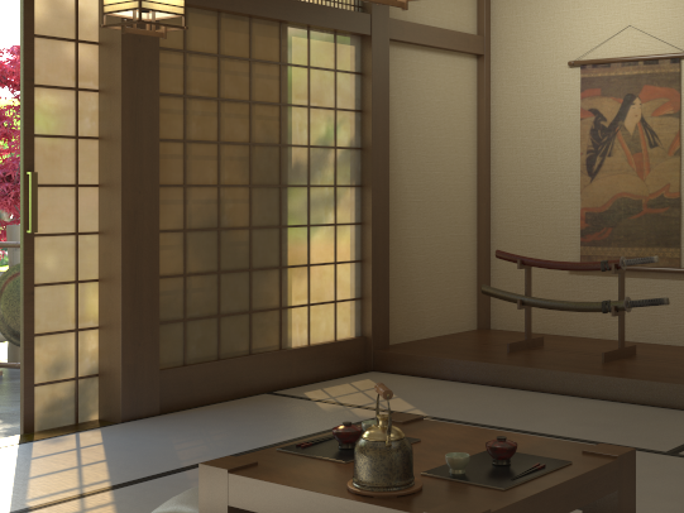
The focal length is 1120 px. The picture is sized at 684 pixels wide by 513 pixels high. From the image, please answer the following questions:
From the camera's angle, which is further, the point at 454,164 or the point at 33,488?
the point at 454,164

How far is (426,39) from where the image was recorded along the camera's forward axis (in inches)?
308

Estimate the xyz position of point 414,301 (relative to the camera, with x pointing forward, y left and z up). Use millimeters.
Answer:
(7938, -511, -315)

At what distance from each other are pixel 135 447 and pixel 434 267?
10.8 ft

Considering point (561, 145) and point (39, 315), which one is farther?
point (561, 145)

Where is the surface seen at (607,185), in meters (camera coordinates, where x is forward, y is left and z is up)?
(7.83, -1.88, 0.50)

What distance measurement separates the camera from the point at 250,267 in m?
6.72

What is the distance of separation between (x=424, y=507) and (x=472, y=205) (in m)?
5.53

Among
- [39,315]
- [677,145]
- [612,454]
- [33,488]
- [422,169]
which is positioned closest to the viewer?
[612,454]

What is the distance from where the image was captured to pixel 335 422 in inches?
230

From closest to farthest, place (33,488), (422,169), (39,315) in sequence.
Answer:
(33,488) < (39,315) < (422,169)

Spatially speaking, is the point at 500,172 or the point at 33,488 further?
the point at 500,172

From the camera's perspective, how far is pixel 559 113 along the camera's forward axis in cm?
808

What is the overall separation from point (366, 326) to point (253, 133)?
1600mm

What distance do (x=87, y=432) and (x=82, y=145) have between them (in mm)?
1466

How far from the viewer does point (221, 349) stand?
6.58 meters

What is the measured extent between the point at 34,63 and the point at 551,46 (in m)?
3.95

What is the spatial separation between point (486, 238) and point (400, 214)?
0.99 m

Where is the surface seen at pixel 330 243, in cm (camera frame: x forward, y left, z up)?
(727, 7, 9)

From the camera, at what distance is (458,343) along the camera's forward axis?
781 cm

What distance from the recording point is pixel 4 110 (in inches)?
394

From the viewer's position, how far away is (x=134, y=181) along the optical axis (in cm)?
593

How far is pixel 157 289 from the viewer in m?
6.08
